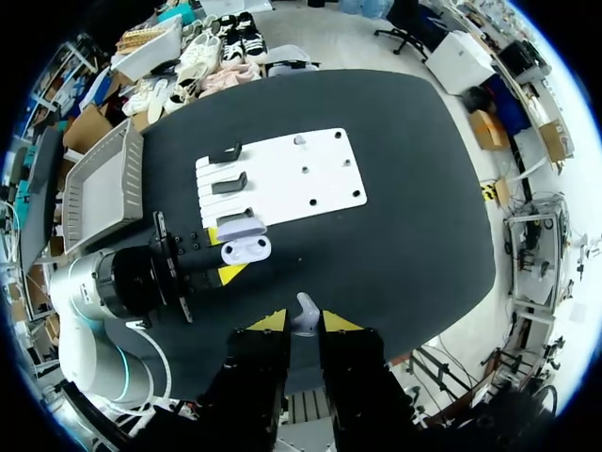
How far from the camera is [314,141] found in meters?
0.342

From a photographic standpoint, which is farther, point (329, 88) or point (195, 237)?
point (329, 88)

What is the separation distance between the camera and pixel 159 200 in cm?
32.7

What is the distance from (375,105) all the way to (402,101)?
9.1 centimetres

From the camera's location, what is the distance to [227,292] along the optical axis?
33.4 centimetres

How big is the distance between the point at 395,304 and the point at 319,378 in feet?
0.732

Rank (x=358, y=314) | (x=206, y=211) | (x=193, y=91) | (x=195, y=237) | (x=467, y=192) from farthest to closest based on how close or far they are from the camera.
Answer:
1. (x=193, y=91)
2. (x=467, y=192)
3. (x=358, y=314)
4. (x=206, y=211)
5. (x=195, y=237)

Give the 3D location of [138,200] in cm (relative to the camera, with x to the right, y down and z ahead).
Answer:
(-35.7, -7.8, 31.0)

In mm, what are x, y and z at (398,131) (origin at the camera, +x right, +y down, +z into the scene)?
(209, -236, 365)

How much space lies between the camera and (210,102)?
33.9cm

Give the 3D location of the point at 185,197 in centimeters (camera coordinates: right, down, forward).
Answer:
(-23.2, -7.6, 33.1)

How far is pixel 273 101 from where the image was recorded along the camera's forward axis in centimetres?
34.8

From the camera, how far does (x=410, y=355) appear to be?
1.128m

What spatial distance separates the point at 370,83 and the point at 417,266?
449 millimetres

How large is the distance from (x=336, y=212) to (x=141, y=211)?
410 mm

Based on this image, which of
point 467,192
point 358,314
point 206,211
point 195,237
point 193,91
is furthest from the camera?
point 193,91

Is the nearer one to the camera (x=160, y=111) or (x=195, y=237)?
(x=195, y=237)

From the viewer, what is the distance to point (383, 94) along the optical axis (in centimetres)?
36.7

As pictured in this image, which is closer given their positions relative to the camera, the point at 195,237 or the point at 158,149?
the point at 195,237

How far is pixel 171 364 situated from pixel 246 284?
0.306 m

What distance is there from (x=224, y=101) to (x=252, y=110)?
3.17 inches

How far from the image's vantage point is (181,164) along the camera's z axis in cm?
33.2

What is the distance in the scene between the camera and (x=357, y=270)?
1.154ft
